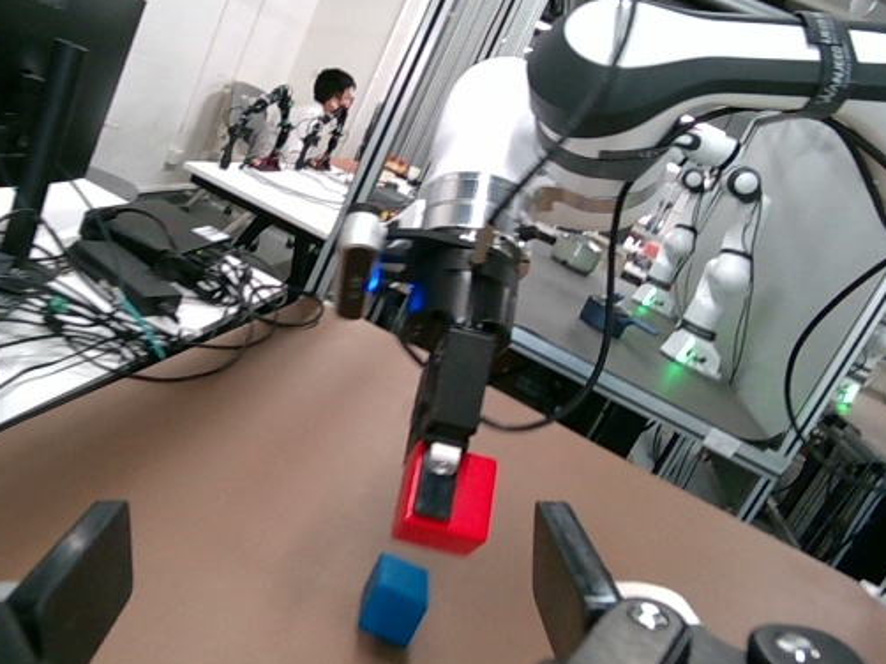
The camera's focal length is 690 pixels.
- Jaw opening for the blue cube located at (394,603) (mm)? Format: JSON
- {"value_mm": 56}
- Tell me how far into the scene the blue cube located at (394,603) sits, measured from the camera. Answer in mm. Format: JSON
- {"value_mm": 605}
